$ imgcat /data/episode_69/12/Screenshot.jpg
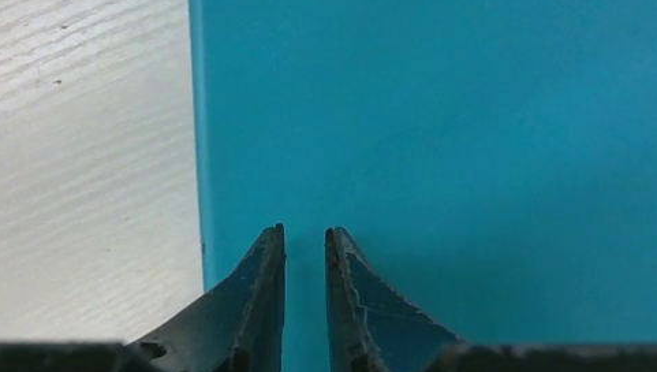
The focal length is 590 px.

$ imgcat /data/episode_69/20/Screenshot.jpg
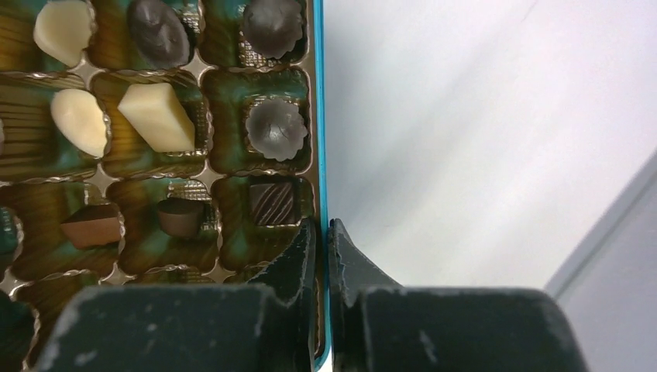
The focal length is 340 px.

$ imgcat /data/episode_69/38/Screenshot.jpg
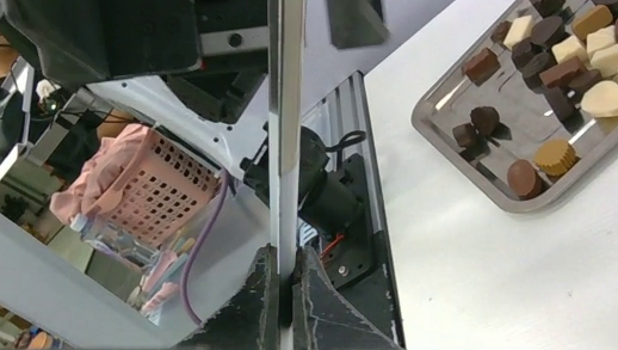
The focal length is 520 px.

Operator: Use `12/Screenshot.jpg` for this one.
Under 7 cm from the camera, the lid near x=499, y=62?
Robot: No.
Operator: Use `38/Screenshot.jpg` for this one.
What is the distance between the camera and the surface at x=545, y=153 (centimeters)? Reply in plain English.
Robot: About 44 cm from the camera.
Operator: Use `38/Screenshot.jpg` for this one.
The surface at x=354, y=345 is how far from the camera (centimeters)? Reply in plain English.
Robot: Somewhere near 8 cm.
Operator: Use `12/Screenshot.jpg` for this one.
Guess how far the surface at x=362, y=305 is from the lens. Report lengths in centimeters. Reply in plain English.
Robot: The camera is 9 cm from the surface at x=362, y=305.
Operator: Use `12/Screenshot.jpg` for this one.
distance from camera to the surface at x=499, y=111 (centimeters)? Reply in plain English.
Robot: Roughly 17 cm from the viewpoint.
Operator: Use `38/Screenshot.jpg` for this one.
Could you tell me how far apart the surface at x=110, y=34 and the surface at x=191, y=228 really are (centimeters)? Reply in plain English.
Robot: About 78 cm.
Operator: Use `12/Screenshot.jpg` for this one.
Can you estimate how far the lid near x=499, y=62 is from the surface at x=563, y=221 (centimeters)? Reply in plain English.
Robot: It's about 5 cm.
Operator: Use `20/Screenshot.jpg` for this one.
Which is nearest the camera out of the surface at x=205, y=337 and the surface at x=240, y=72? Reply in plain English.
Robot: The surface at x=205, y=337, it seems.
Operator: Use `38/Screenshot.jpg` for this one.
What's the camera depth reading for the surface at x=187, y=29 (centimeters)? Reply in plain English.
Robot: Estimated at 21 cm.
